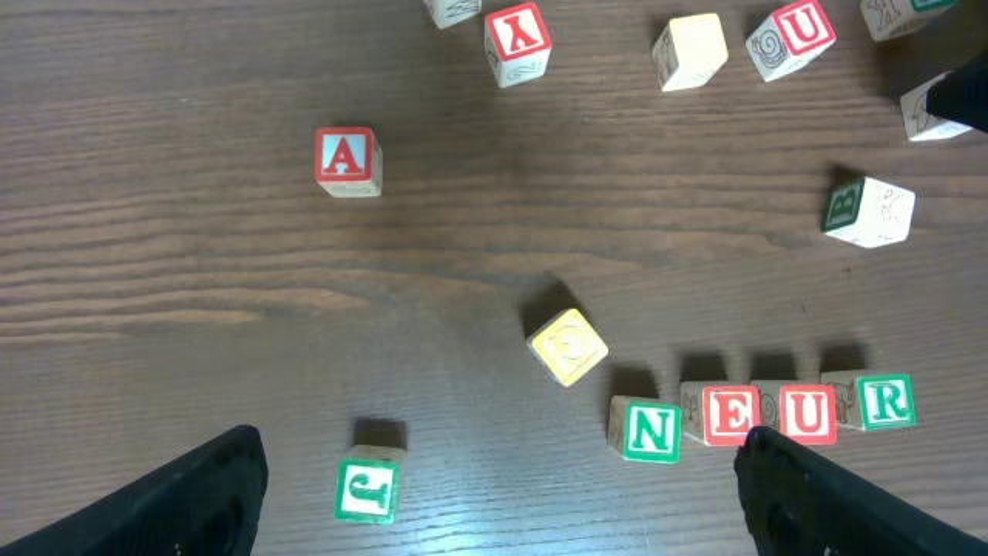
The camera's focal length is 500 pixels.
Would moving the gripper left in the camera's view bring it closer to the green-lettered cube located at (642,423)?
No

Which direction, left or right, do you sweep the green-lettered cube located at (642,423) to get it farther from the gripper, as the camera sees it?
Right

